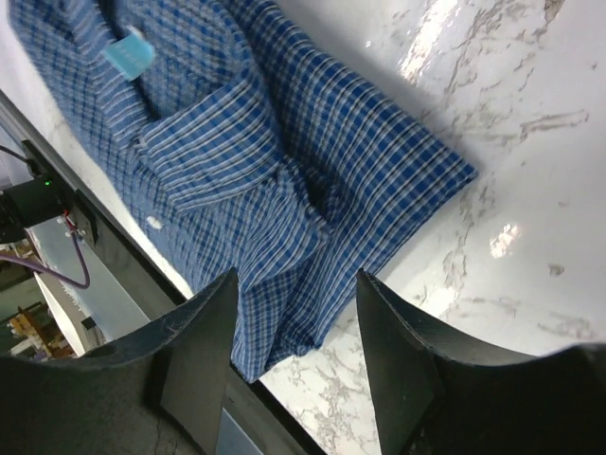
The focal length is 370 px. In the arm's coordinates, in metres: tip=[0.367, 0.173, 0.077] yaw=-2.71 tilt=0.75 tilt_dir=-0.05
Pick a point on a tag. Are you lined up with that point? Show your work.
Tag: at (131, 54)
Spot straight below the gripper: (353, 235)
Gap right in the image ~ -0.123 m
Gap up in the image ~ 0.074 m
Image right, in the arm's axes = (cos(yaw), sin(yaw)) = (cos(-2.71), sin(-2.71)) = (-0.908, -0.418)
Image up, in the arm's axes = (-sin(yaw), cos(yaw)) = (0.418, -0.908)
Move = gap right * image right + gap up * image up = -0.123 * (-0.908, -0.418) + 0.074 * (0.418, -0.908) = (0.143, -0.016) m
Target = tip + move = (0.367, 0.173) + (0.143, -0.016) = (0.510, 0.157) m
Length of the move = sqrt(0.143**2 + (-0.016)**2) = 0.144 m
Lined up (within 0.02 m)? 0.144 >= 0.02, so no
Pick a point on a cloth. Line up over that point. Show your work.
Cloth: at (270, 165)
Spot straight below the gripper: (353, 235)
Gap right in the image ~ -0.037 m
Gap up in the image ~ 0.031 m
Image right, in the arm's axes = (cos(yaw), sin(yaw)) = (cos(-2.71), sin(-2.71)) = (-0.908, -0.418)
Image up, in the arm's axes = (-sin(yaw), cos(yaw)) = (0.418, -0.908)
Move = gap right * image right + gap up * image up = -0.037 * (-0.908, -0.418) + 0.031 * (0.418, -0.908) = (0.047, -0.013) m
Target = tip + move = (0.367, 0.173) + (0.047, -0.013) = (0.414, 0.160) m
Length of the move = sqrt(0.047**2 + (-0.013)**2) = 0.049 m
Lined up before moving (within 0.02 m)? 0.049 >= 0.02, so no
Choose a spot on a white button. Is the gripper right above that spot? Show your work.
White button: at (152, 220)
Spot straight below the gripper: (353, 235)
Gap right in the image ~ -0.162 m
Gap up in the image ~ -0.042 m (measured parallel to the ground, though from here the point appears above the landing spot)
Image right, in the arm's axes = (cos(yaw), sin(yaw)) = (cos(-2.71), sin(-2.71)) = (-0.908, -0.418)
Image up, in the arm's axes = (-sin(yaw), cos(yaw)) = (0.418, -0.908)
Move = gap right * image right + gap up * image up = -0.162 * (-0.908, -0.418) + (-0.042) * (0.418, -0.908) = (0.130, 0.106) m
Target = tip + move = (0.367, 0.173) + (0.130, 0.106) = (0.497, 0.279) m
Length of the move = sqrt(0.130**2 + 0.106**2) = 0.168 m
Lined up (within 0.02 m)? 0.168 >= 0.02, so no
